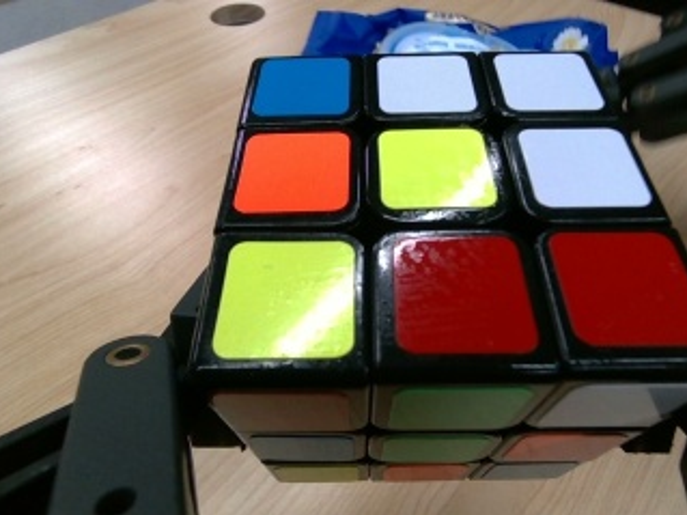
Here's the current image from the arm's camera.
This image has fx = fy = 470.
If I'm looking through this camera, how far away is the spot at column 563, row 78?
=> 8.7 cm
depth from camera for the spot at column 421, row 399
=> 6.5 cm
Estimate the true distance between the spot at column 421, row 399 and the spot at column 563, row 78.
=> 6.6 cm
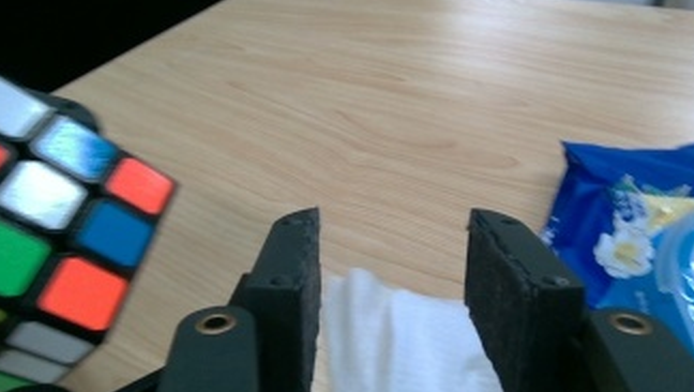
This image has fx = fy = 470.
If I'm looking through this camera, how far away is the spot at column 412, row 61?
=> 39.3 cm
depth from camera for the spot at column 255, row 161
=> 32.1 cm
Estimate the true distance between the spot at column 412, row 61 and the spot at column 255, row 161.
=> 16.3 cm
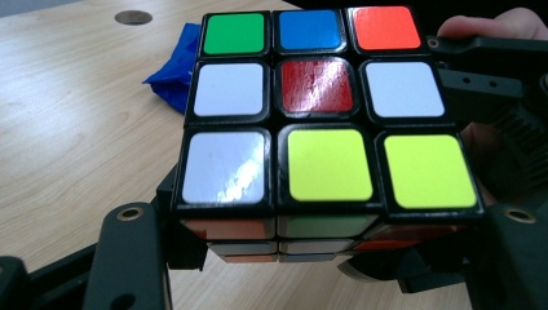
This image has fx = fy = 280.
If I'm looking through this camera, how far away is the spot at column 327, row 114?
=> 7.0 cm
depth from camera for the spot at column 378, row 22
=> 8.3 cm
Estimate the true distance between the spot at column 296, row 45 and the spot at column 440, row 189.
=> 5.2 cm
